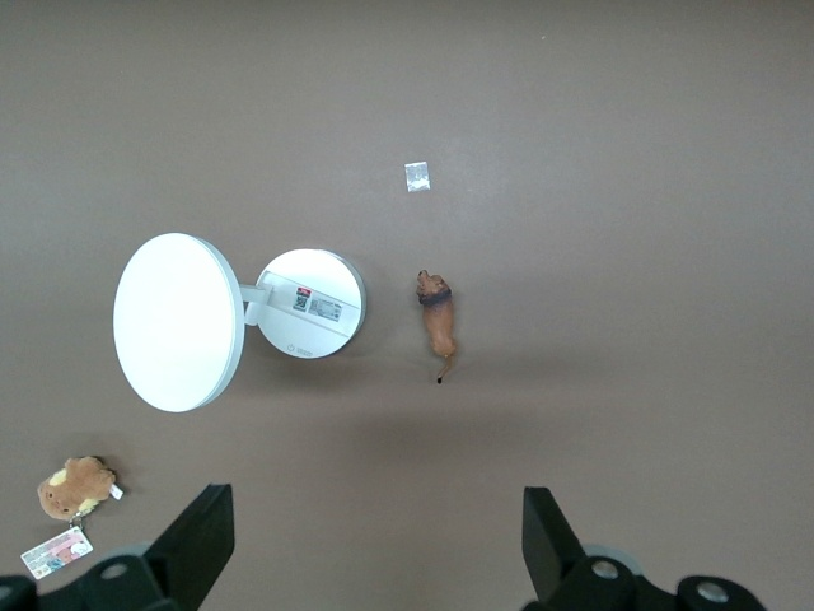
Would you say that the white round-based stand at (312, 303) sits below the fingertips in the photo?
no
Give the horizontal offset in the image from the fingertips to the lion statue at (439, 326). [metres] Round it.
right by 0.04
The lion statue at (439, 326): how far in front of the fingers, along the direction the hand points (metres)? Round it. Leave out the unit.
0.34
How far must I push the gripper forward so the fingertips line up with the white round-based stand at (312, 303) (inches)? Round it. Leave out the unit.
15
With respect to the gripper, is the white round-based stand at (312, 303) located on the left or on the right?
left
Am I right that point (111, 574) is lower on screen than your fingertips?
yes
